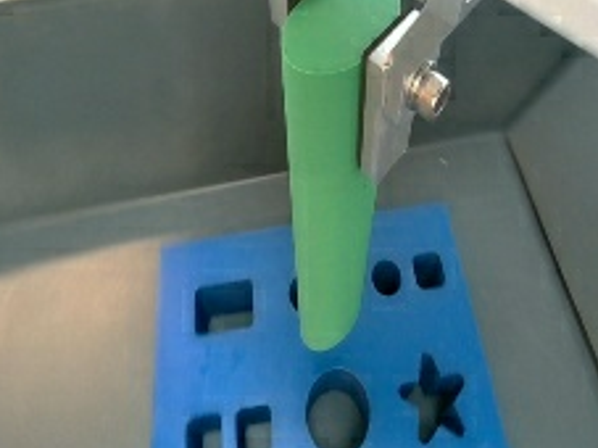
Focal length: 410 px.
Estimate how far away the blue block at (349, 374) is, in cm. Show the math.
Actual size ~ 23.0 cm
Edges: (156, 374), (488, 374)
Apparent size = 488 - 156 = 332 px
Depth = focal length * actual size / apparent size = 410 * 23.0 / 332 = 28.4 cm
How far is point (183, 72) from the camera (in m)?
0.337
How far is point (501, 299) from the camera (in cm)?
36.0
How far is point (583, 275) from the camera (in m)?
0.351
